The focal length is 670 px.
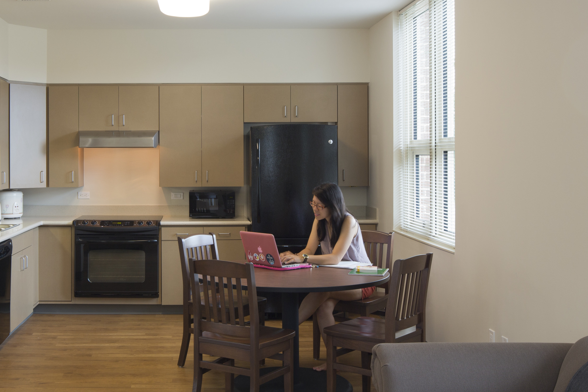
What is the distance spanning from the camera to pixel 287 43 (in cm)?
648

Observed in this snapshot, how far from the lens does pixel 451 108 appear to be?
4.84 m

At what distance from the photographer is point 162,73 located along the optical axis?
6317mm

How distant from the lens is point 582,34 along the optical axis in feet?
10.4

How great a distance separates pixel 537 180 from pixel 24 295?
13.3ft

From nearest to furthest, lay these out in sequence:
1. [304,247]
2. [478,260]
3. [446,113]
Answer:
1. [478,260]
2. [446,113]
3. [304,247]

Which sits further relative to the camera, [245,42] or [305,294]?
[245,42]

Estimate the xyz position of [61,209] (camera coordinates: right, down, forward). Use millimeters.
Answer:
(-2328, 130, 6475)

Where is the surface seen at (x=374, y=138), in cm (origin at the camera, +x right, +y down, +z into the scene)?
(73, -53, 646)

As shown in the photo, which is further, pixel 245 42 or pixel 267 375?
pixel 245 42

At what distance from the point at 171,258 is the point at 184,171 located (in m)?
0.86

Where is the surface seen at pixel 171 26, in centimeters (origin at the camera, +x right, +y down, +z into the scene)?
(-114, -157, 620)

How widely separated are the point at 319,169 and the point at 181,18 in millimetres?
1806

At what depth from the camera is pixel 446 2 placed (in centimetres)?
496

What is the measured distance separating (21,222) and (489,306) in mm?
4089

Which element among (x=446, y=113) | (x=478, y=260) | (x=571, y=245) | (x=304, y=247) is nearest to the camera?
(x=571, y=245)

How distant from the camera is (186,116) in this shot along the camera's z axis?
20.8ft

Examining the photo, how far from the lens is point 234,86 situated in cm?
642

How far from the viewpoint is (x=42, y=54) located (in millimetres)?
6100

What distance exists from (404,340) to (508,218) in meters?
0.89

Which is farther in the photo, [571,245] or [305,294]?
[305,294]

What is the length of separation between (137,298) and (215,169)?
144 centimetres

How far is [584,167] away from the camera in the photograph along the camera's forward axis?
3141mm
